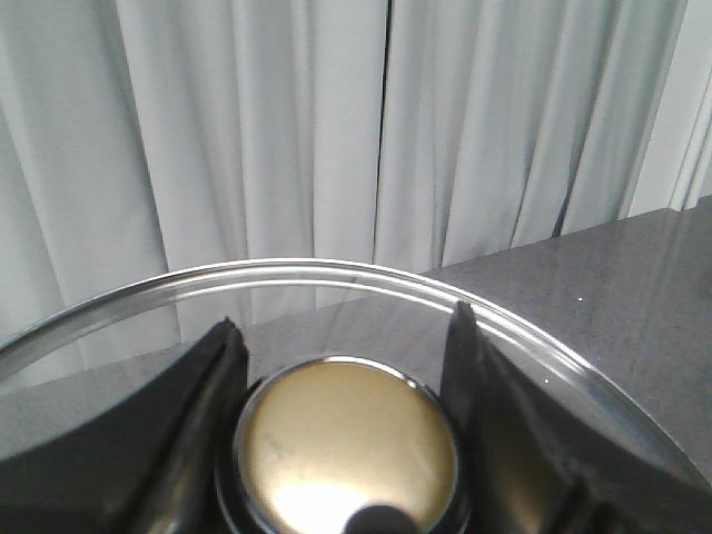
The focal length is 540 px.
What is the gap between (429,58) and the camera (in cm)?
68.0

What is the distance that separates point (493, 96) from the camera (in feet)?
2.473

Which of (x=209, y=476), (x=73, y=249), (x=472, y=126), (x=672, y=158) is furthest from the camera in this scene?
(x=672, y=158)

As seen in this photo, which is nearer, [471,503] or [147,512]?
[147,512]

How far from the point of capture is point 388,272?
21.3 cm

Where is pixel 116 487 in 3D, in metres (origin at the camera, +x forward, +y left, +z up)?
(0.063, 0.028, -0.028)

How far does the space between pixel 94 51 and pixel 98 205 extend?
0.508 ft

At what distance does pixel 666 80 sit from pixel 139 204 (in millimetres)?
859

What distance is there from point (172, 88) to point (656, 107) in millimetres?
804

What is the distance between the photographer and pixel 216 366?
0.323 feet

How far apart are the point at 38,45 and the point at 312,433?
525 mm

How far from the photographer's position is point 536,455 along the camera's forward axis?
0.077 meters

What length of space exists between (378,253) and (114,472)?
73.3 centimetres

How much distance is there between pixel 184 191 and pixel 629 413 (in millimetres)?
533

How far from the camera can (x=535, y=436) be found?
0.259 feet

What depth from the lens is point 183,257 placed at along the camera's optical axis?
644 millimetres

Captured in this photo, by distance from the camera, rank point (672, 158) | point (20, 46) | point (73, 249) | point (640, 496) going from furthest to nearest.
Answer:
point (672, 158) → point (73, 249) → point (20, 46) → point (640, 496)

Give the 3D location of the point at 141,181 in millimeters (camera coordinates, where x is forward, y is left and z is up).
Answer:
(591, 232, 65)

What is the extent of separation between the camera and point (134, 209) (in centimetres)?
59.9

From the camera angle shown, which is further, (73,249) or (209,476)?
(73,249)

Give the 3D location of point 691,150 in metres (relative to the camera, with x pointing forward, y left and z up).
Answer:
(1.007, -0.612, 0.167)

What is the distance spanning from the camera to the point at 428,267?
865 millimetres

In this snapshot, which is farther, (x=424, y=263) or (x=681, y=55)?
(x=681, y=55)
